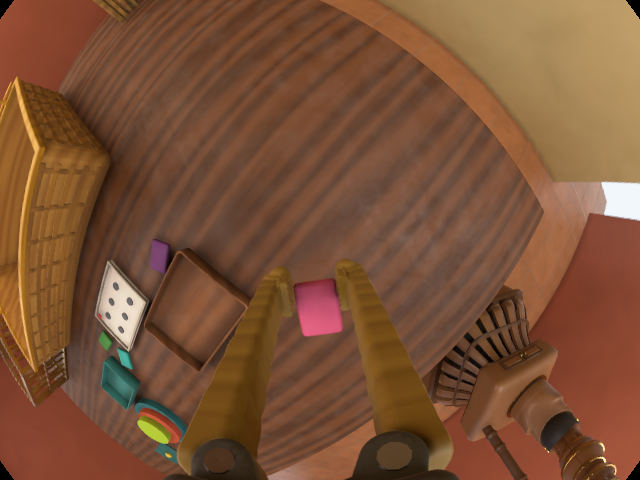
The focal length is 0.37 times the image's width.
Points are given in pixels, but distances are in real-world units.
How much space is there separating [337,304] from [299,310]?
0.039 metres

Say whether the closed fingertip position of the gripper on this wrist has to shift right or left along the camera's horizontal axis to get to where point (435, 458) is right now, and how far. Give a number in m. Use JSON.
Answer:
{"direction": "right", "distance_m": 0.037}

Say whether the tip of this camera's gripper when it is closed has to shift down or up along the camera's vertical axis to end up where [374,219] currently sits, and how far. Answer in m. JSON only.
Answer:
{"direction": "up", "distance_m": 0.078}

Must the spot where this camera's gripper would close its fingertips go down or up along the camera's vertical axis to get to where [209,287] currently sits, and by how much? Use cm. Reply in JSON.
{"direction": "down", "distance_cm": 4.4}

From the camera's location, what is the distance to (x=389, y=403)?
61 mm

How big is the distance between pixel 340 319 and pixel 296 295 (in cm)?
5.3

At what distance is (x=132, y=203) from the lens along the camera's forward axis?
1.210ft

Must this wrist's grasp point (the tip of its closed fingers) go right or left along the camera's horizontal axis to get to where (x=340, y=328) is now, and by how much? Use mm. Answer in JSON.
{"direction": "right", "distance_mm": 27}

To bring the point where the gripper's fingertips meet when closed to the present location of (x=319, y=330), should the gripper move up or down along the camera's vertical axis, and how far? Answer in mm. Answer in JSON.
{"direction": "down", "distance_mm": 52}

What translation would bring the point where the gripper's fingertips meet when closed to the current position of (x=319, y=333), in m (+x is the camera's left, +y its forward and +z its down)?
(-0.005, 0.006, 0.056)

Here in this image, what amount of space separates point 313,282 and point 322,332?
5.7cm

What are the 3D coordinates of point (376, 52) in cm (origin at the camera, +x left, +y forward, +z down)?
(-10.6, 33.2, -35.2)

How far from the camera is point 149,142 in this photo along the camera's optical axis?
0.350 metres

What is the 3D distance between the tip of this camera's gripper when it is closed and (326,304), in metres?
0.024

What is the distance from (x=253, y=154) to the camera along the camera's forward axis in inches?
14.27

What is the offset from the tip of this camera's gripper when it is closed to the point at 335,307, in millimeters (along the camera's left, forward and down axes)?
(-21, 1, 25)

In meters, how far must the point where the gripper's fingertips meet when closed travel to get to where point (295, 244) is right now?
0.166

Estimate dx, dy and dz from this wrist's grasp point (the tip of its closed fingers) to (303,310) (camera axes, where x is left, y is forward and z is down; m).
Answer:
(0.011, 0.001, 0.028)

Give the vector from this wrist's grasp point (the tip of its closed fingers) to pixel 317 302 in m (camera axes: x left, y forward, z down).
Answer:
(-0.003, 0.000, 0.019)

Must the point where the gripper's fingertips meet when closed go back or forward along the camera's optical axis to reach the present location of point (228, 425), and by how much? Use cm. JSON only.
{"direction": "back", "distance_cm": 17.4}
